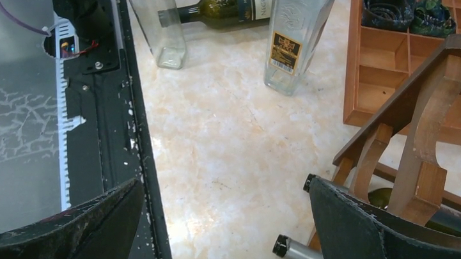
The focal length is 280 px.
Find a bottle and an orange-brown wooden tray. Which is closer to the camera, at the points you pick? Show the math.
Bottle: at (300, 7), depth ≈ 32.8 cm
Orange-brown wooden tray: at (387, 54), depth ≈ 51.9 cm
Compare the depths: 32.8 < 51.9
Answer: bottle
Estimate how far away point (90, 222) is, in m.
0.094
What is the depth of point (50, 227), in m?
0.083
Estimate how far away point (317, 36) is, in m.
0.377
